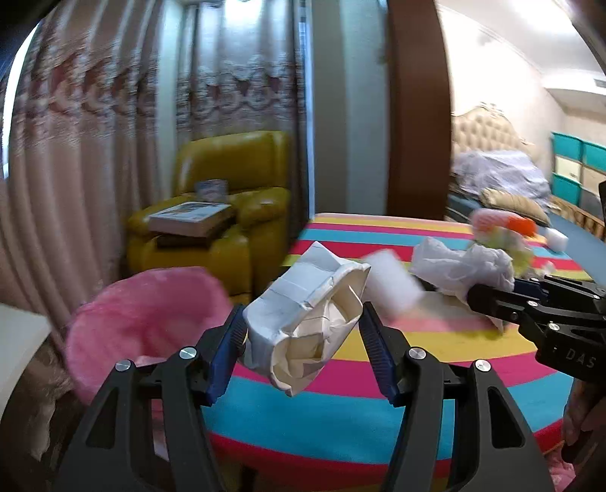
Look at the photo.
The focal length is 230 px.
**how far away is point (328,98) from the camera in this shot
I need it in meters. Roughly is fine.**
1.30 m

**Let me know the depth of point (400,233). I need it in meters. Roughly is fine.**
0.49 m

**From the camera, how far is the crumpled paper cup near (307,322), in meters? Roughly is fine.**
0.09 m

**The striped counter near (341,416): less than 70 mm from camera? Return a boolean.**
false

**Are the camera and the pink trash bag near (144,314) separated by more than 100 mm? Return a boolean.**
true

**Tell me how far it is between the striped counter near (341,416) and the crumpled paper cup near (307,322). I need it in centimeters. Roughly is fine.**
13 cm

